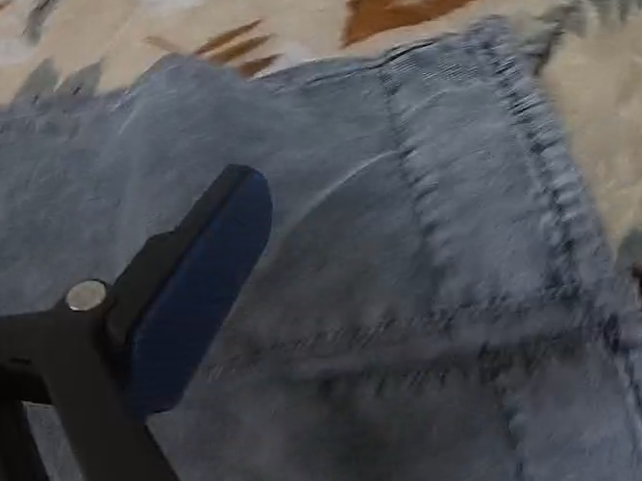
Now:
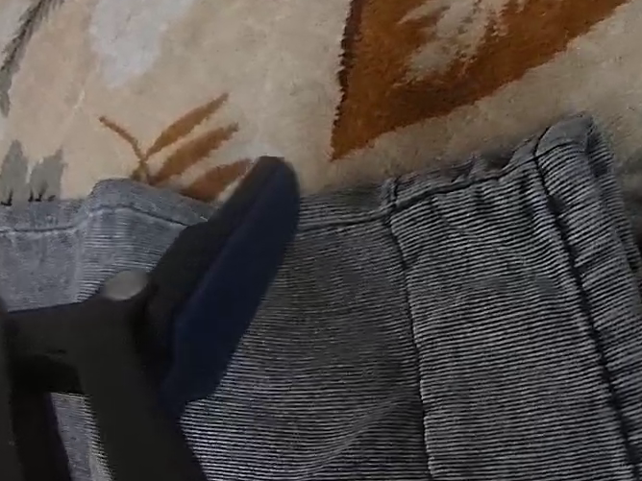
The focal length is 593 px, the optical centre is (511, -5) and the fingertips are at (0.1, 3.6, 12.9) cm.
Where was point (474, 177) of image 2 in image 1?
[437, 45]
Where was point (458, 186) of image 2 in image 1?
[430, 43]
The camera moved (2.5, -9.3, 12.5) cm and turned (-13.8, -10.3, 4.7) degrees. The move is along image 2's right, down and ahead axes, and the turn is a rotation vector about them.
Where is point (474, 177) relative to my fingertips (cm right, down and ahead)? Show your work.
In image 1: (437, 45)
Lens distortion: small
With the camera's turn undone = (437, 45) rotated by (13.8, 10.3, -4.7) degrees = (543, -97)
Disparity in y = -97 - 177 = -274 px
Pixels from centre = -97 - (-5) = -92 px
Depth = (focal length · move down - pixels from centre · move ahead) / disparity = (593 · (-9.3) - (-92) · 12.5) / (-274) = (-5514.9 - (-1150)) / (-274) = -4364.9 / (-274) = 15.9 cm
Right of the camera ≈ -1.0 cm
Down from the camera ≈ 5.1 cm
From the fingertips = (right, down, depth) - fingertips = (-1.0, 5.1, 15.9) - (0.1, 3.6, 12.9) = (-1.1, 1.5, 3.0) cm
Would the fingertips close on that exact spot? no
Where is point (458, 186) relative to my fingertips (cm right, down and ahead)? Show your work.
In image 1: (430, 43)
Lens distortion: small
With the camera's turn undone = (430, 43) rotated by (13.8, 10.3, -4.7) degrees = (536, -99)
Disparity in y = -99 - 186 = -285 px
Pixels from centre = -99 - (-5) = -94 px
Depth = (focal length · move down - pixels from centre · move ahead) / disparity = (593 · (-9.3) - (-94) · 12.5) / (-285) = (-5514.9 - (-1175)) / (-285) = -4339.9 / (-285) = 15.2 cm
Right of the camera ≈ -1.4 cm
Down from the camera ≈ 5.1 cm
From the fingertips = (right, down, depth) - fingertips = (-1.4, 5.1, 15.2) - (0.1, 3.6, 12.9) = (-1.5, 1.5, 2.3) cm
Would the fingertips close on that exact spot? no
